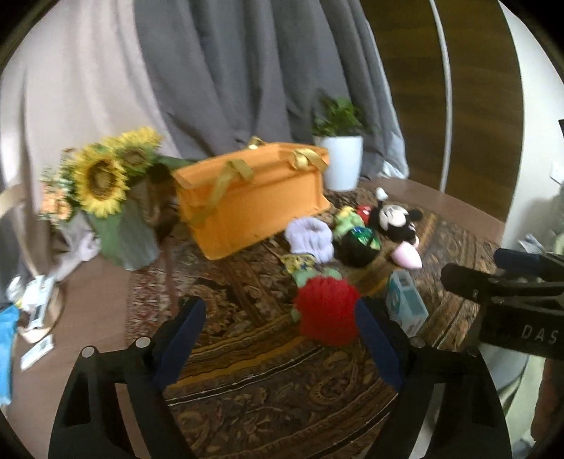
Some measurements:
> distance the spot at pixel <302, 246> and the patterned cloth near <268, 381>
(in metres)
Approximately 0.199 metres.
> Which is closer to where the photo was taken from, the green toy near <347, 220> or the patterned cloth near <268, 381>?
The patterned cloth.
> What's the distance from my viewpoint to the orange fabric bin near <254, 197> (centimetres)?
Approximately 37.0 centimetres.
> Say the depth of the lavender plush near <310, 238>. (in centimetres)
Approximately 32.4 centimetres.
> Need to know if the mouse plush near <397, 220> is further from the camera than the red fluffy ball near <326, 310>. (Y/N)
Y.
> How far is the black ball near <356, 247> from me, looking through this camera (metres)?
Approximately 0.297 metres.
